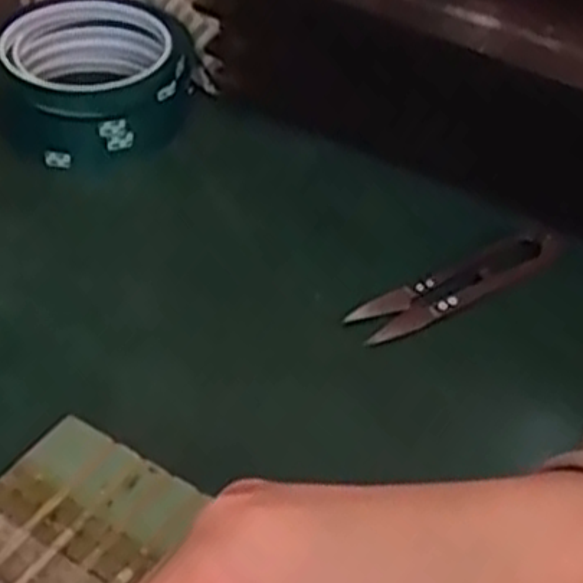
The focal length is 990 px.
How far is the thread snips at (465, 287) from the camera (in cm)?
40.1
